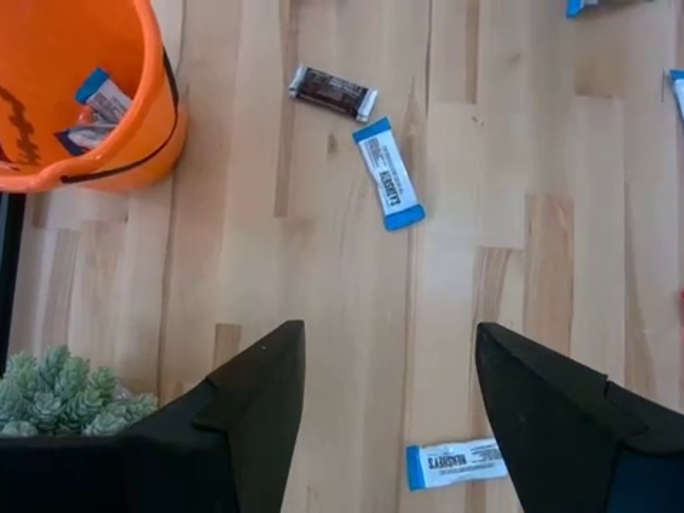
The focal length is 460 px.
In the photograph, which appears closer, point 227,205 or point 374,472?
point 374,472

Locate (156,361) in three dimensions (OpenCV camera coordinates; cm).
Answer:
(-16.3, 9.2, 40.5)

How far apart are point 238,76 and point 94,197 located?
17.2 cm

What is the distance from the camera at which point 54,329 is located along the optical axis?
0.413 meters

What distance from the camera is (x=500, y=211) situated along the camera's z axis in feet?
1.329

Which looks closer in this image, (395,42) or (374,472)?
(374,472)

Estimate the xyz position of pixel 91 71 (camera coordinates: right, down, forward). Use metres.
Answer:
(-0.217, -0.160, 0.402)

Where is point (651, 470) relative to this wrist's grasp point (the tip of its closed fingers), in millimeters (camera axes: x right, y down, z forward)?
(24, 5, -57)

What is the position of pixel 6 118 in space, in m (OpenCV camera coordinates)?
(-0.262, -0.107, 0.363)

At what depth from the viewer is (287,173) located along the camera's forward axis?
418 millimetres

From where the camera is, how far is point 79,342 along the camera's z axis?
410mm

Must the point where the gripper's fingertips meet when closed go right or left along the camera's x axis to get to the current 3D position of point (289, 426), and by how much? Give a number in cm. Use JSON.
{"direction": "left", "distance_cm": 2.2}

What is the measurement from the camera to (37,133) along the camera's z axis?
388 millimetres

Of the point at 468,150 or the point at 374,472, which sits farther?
the point at 468,150

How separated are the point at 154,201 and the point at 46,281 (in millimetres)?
121

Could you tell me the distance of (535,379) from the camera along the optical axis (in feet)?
0.253

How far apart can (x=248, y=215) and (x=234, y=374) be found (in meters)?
0.349

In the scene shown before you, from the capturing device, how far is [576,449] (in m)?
0.067

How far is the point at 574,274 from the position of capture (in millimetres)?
397

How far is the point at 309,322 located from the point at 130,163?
189 millimetres

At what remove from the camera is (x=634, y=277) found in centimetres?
39.4

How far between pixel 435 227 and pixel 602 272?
15.0 centimetres

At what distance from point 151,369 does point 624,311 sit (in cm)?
41.4

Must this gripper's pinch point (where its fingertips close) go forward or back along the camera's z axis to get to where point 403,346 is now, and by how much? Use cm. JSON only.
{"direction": "forward", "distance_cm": 28.7}

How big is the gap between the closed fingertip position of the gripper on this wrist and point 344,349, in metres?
0.296
